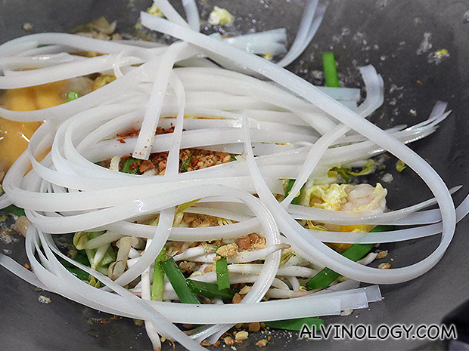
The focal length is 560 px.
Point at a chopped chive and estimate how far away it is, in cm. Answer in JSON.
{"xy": [333, 275], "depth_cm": 28.1}
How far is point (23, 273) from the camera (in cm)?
28.8
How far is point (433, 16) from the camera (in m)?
0.327
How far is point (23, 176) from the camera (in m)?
0.318
